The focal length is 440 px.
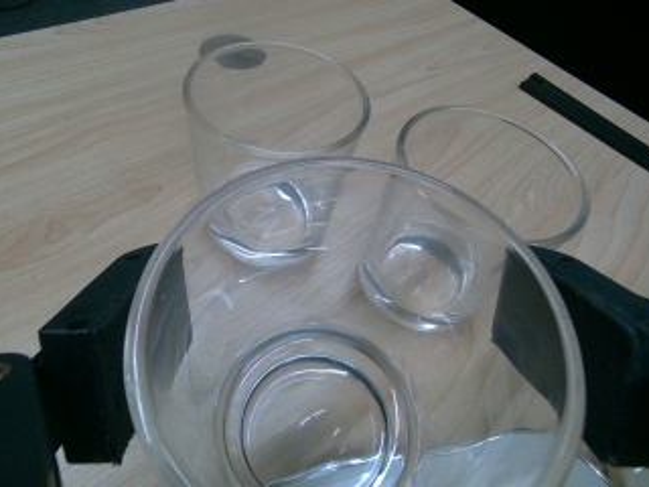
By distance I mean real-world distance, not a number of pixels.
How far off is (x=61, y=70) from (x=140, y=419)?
11.79 inches

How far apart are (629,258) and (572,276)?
0.776 feet

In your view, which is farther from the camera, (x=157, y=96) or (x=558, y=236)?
(x=157, y=96)

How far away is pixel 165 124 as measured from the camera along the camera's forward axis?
0.270 meters

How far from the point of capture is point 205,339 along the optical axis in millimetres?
114

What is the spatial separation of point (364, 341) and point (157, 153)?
0.179 metres

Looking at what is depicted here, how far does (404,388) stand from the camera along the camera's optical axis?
141 mm

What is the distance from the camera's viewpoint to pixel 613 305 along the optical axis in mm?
75

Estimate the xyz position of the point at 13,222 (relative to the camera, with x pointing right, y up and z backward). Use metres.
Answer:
(-0.156, 0.011, -0.209)

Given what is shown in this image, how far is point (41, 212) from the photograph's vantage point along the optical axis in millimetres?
216

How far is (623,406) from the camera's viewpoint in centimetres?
7.0

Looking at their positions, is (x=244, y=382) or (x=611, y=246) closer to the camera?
(x=244, y=382)

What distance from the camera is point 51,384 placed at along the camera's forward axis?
0.064m

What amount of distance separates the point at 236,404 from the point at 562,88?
15.11 inches

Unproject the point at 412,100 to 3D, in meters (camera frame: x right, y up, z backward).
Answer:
(0.065, 0.107, -0.334)

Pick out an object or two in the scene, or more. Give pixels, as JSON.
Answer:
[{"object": "clear drinking glass", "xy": [353, 404]}]

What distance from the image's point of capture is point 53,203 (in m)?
0.220

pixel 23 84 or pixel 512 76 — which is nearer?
pixel 23 84
